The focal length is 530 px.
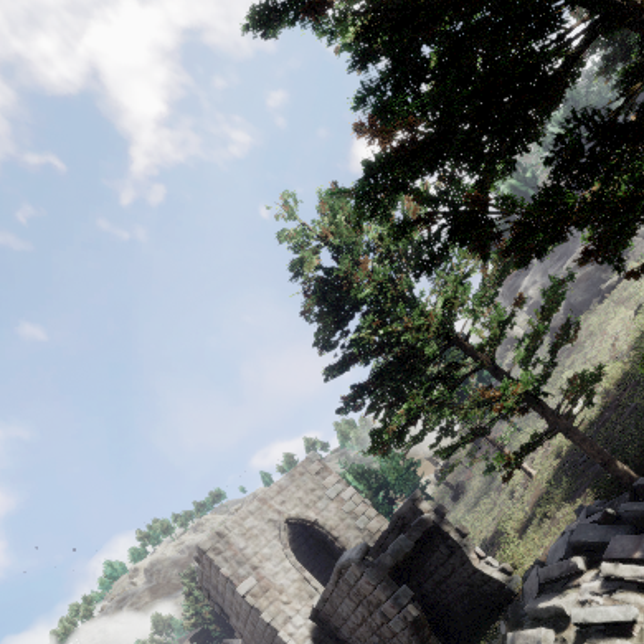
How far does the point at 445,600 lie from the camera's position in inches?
651

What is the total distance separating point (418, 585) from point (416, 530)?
4.10 m

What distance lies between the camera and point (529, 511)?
18.4 metres

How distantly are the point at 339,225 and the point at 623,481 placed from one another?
8.60 metres

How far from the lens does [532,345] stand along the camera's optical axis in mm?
11248

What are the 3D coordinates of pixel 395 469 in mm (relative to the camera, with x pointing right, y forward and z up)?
(8246, 56294, -16487)

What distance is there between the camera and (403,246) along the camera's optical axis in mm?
12701

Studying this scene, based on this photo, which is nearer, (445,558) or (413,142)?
(413,142)

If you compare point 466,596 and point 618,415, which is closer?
point 466,596

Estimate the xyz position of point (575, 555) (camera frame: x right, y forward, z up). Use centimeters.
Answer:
(537, 1018, -492)

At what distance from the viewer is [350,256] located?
13.2m

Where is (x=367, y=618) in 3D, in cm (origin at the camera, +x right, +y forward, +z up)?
(129, 1381, -839)

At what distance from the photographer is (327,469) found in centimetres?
2119

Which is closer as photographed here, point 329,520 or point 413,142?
point 413,142

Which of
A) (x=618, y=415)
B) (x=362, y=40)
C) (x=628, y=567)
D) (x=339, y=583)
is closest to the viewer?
(x=362, y=40)

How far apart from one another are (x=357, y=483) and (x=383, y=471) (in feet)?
17.0

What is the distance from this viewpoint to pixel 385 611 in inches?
502

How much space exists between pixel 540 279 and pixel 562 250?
5.60 metres

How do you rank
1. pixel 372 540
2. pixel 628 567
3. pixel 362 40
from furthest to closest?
1. pixel 372 540
2. pixel 628 567
3. pixel 362 40

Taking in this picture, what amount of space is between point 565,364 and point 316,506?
61.6ft

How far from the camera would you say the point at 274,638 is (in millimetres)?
16896

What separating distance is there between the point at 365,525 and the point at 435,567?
4064 mm

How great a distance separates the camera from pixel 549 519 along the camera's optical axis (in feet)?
52.4
